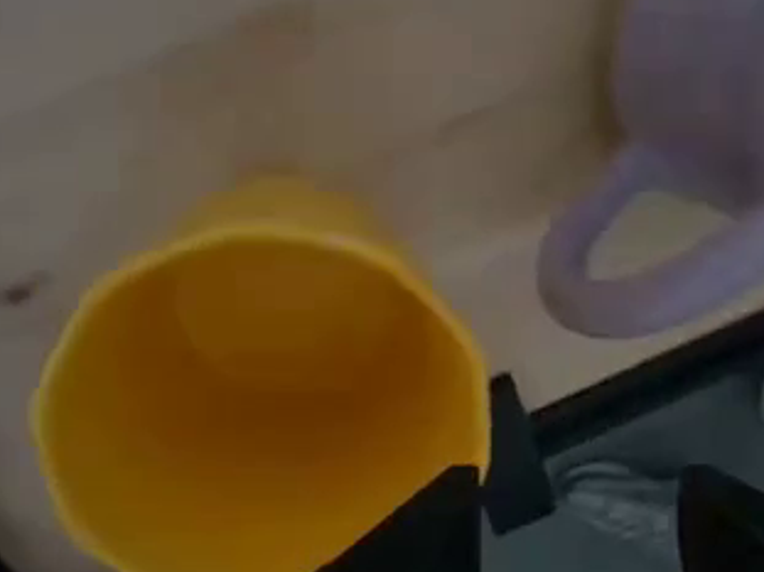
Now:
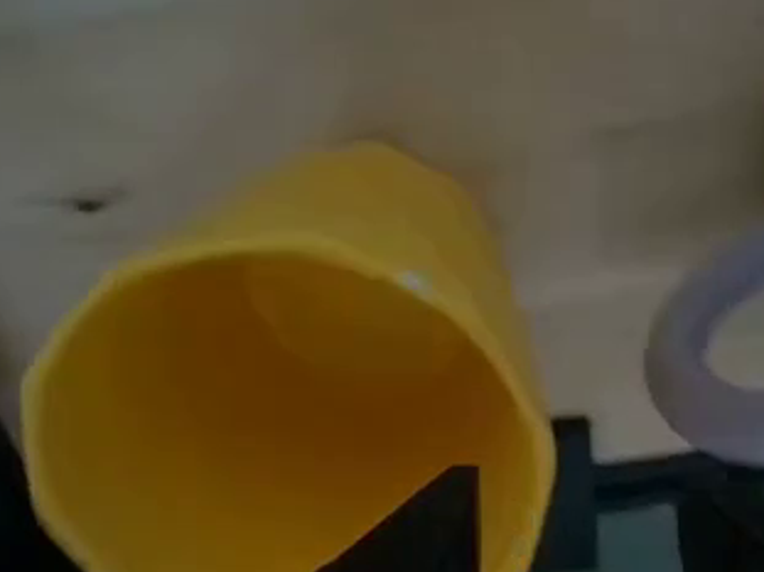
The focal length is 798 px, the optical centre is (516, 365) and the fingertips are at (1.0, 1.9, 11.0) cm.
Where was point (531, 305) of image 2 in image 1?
[436, 278]
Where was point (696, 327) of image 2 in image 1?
[574, 254]
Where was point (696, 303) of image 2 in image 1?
[568, 234]
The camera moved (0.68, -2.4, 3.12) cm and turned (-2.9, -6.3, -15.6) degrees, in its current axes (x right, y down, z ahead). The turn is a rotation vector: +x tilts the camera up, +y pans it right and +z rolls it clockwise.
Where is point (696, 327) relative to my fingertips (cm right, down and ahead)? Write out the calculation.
In image 1: (574, 254)
Lens distortion: small
With the camera's turn undone = (574, 254) rotated by (2.9, 6.3, 15.6) degrees = (697, 243)
Parallax in y = 243 − 327 = -84 px
Pixels from centre = 243 − 365 = -122 px
Depth = (focal length × move down − pixels from centre × move ahead) / parallax = (798 × (-2.4) − (-122) × 3.12) / (-84) = (-1915.2 − (-380.64)) / (-84) = -1534.56 / (-84) = 18.3 cm
Right of the camera = (x − centre x) × depth / focal length = (696 − 516) × 18.3 / 798 = 4.1 cm
Down from the camera = (y − centre y) × depth / focal length = (327 − 365) × 18.3 / 798 = -0.9 cm
From the fingertips = (right, down, depth) − fingertips = (4.1, -0.9, 18.3) − (1.0, 1.9, 11.0) = (3.1, -2.8, 7.3) cm
Between the fingers? no
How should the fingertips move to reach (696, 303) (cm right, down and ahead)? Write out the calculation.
In image 1: (568, 234)
Lens distortion: small
With the camera's turn undone = (568, 234) rotated by (2.9, 6.3, 15.6) degrees = (697, 222)
Parallax in y = 222 − 303 = -81 px
Pixels from centre = 222 − 365 = -143 px
Depth = (focal length × move down − pixels from centre × move ahead) / parallax = (798 × (-2.4) − (-143) × 3.12) / (-81) = (-1915.2 − (-446.16)) / (-81) = -1469.04 / (-81) = 18.1 cm
Right of the camera = (x − centre x) × depth / focal length = (696 − 516) × 18.1 / 798 = 4.1 cm
Down from the camera = (y − centre y) × depth / focal length = (303 − 365) × 18.1 / 798 = -1.4 cm
From the fingertips = (right, down, depth) − fingertips = (4.1, -1.4, 18.1) − (1.0, 1.9, 11.0) = (3.1, -3.3, 7.1) cm
Between the fingers? no
